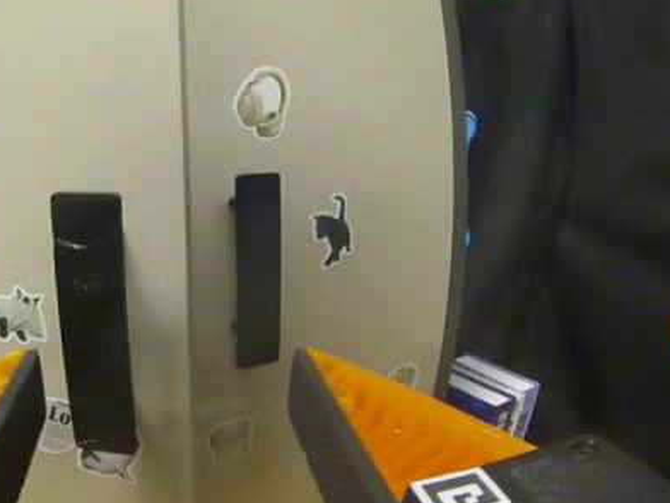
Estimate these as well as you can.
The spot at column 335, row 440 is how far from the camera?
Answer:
About 12 cm.
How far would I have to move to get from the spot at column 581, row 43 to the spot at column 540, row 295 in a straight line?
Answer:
About 55 cm.
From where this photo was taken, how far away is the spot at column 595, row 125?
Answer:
About 90 cm.
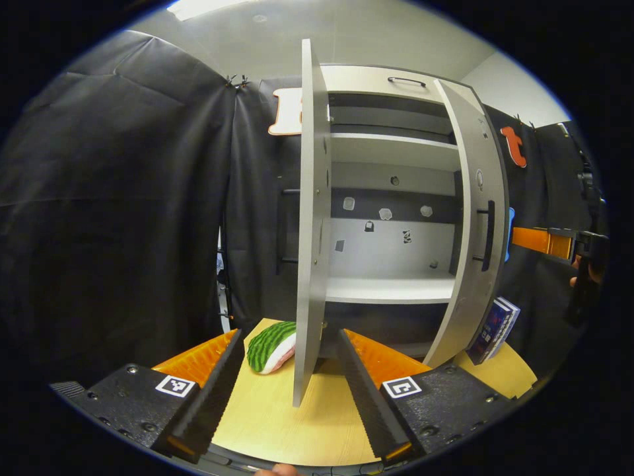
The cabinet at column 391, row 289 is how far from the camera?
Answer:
About 54 cm.
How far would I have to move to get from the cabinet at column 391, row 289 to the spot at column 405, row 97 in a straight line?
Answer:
About 61 cm.
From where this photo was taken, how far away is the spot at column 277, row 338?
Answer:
About 62 cm.
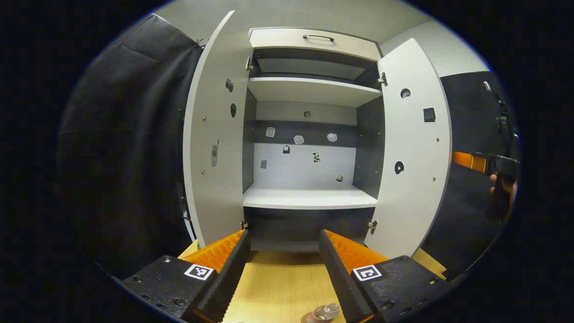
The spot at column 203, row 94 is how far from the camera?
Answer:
About 20 cm.
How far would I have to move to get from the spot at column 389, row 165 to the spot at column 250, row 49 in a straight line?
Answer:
About 61 cm.
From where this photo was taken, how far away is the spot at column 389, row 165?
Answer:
About 40 cm.
